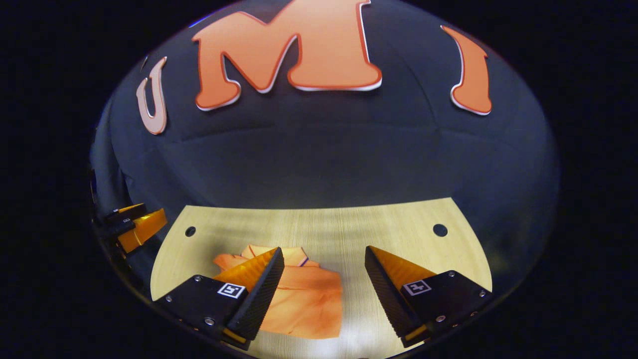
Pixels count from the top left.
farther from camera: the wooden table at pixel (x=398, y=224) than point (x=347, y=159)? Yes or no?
Yes.
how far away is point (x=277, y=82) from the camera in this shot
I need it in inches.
Around 8.4 in.
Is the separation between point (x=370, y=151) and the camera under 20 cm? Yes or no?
No.
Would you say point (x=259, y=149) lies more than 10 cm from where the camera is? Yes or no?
Yes.
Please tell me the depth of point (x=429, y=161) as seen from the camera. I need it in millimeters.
Around 329 mm.
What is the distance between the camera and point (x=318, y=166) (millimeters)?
Approximately 365 mm.
